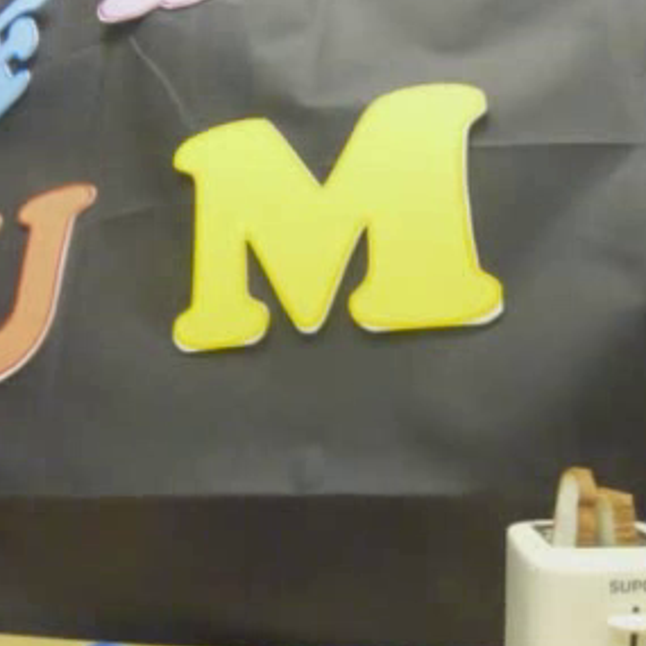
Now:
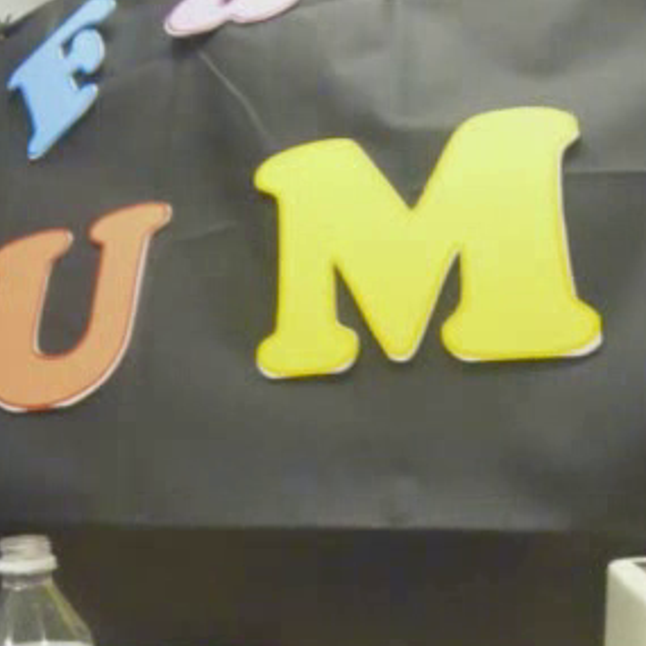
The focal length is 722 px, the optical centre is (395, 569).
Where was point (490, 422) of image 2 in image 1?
[395, 390]
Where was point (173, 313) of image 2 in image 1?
[95, 292]
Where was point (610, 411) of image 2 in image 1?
[512, 378]
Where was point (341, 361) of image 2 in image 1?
[252, 334]
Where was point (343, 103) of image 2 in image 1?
[261, 84]
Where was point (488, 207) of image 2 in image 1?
[395, 181]
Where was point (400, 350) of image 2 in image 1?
[308, 322]
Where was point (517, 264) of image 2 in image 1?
[422, 236]
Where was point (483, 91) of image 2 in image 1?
[398, 69]
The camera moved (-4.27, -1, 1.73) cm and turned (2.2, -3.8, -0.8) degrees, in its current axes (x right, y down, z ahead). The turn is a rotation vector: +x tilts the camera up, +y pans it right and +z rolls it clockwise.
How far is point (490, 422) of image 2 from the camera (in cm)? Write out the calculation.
In image 1: (395, 390)
Lens distortion: too large to triangulate
Depth by eye: about 65.4 cm
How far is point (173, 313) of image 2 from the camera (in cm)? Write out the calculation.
In image 1: (95, 292)
Lens distortion: too large to triangulate
Depth by eye: about 76.5 cm
